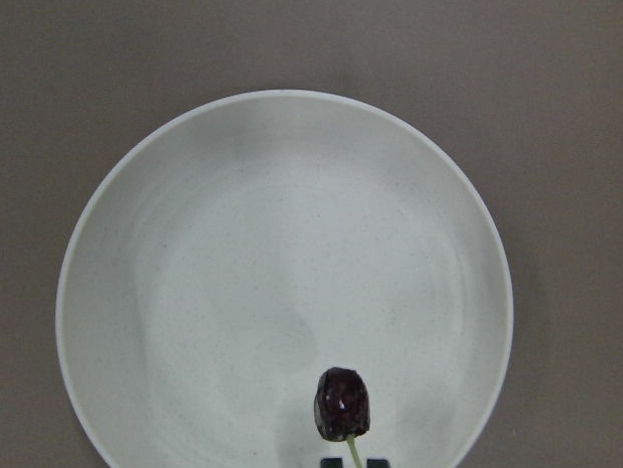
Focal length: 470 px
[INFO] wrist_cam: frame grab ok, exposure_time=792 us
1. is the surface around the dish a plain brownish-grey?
Yes, it's a plain brownish-grey surface.
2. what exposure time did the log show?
792 us
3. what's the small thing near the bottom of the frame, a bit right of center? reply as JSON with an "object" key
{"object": "dark red fruit with a green stem, looks like a cherry"}
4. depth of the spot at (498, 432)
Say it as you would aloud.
Twenty-three centimetres.
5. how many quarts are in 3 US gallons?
There are 12 quarts in 3 US gallons.
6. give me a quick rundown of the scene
A round whitish dish sits on a plain brownish-grey surface, seen from above and cut off at the bottom of the frame. A single dark red fruit with a thin green stem is over the lower part of the dish, and small dark tips poke in at the bottom edge on either side of the stem. The rest of the dish looks empty.
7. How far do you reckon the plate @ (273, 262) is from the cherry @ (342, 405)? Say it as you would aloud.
Eight centimetres.
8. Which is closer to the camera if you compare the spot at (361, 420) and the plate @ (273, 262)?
The spot at (361, 420).
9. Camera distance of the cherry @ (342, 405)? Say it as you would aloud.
Sixteen centimetres.
